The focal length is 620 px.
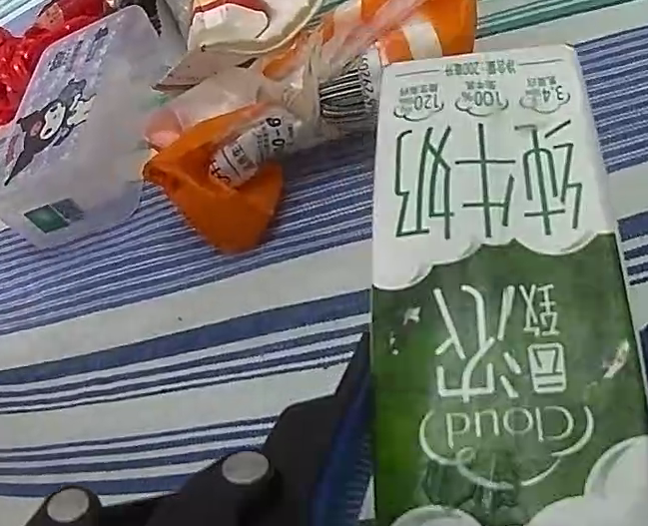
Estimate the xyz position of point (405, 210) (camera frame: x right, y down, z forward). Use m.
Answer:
(0.016, -0.010, 0.120)

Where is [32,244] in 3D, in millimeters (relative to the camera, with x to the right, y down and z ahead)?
(-124, -5, 237)

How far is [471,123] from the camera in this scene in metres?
0.12

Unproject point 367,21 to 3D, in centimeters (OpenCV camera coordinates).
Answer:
(1.0, -6.7, 16.3)

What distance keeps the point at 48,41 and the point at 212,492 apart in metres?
0.27

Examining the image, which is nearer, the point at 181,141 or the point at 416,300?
the point at 416,300

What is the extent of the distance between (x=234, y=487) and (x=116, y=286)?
0.451ft

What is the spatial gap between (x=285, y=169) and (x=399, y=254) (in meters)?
0.09

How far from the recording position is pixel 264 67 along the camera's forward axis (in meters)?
0.17

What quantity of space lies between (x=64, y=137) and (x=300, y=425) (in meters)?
0.15

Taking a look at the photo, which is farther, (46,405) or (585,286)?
(46,405)

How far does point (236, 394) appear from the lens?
0.538 feet

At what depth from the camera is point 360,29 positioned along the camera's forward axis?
0.16 meters

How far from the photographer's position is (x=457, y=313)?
10.7 centimetres

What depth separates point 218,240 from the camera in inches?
7.24

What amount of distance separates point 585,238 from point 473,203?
2.3 cm

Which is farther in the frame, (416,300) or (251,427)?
(251,427)

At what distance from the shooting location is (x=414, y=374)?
0.10 metres

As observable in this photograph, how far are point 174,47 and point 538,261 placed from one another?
199 millimetres

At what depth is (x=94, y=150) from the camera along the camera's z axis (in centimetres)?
19.2

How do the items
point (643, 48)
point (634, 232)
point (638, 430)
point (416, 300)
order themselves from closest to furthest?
point (638, 430) → point (416, 300) → point (634, 232) → point (643, 48)

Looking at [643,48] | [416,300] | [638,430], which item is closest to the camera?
[638,430]

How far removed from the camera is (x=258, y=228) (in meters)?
0.18
